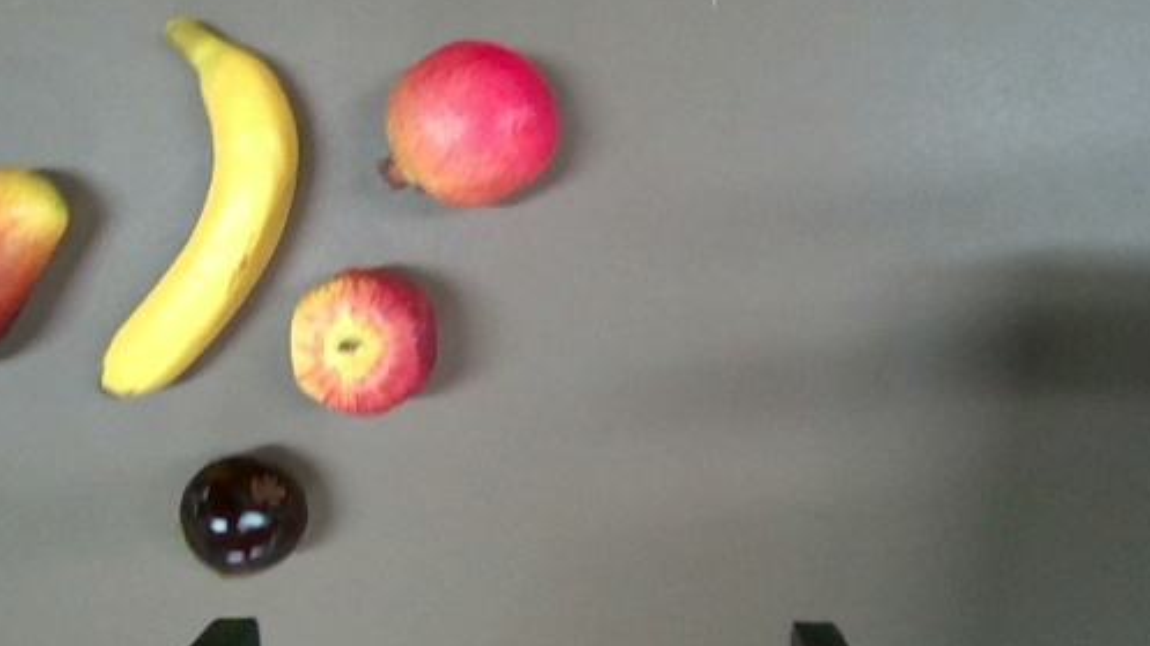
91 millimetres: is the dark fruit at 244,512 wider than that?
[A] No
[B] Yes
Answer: A
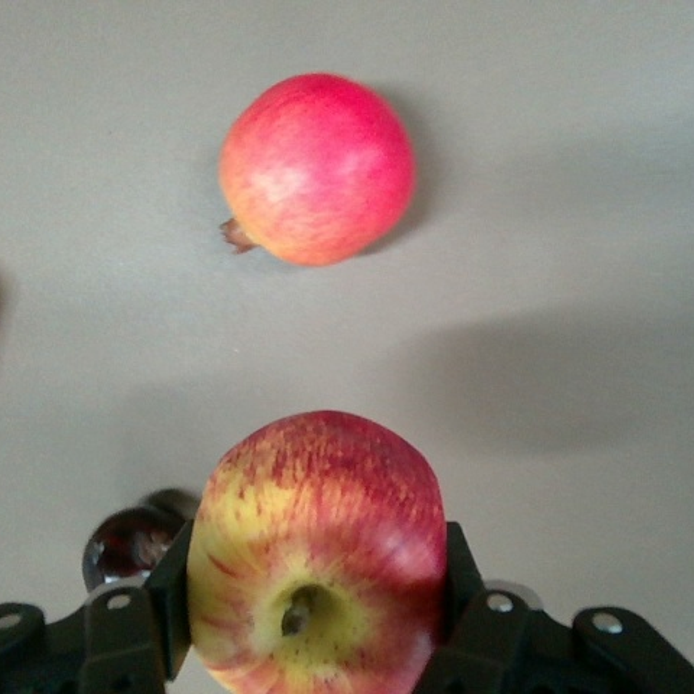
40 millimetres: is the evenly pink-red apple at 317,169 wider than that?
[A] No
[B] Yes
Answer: B
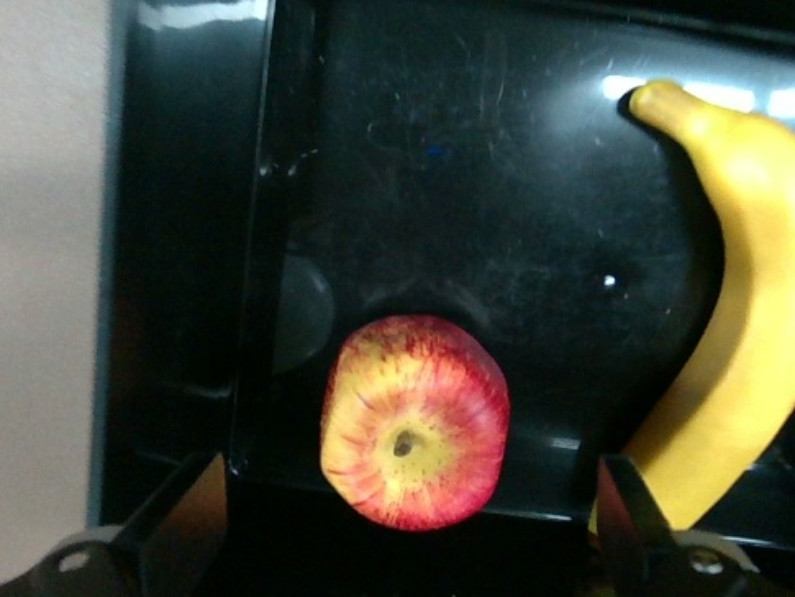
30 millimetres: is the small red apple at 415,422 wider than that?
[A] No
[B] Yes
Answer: B
